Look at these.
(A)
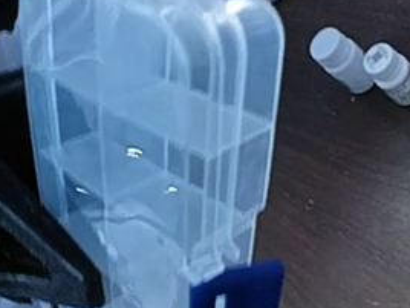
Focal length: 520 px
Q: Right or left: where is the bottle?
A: right
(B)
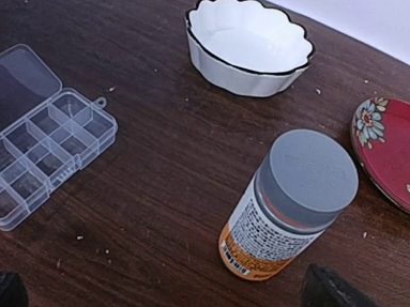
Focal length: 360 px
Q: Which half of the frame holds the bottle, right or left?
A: right
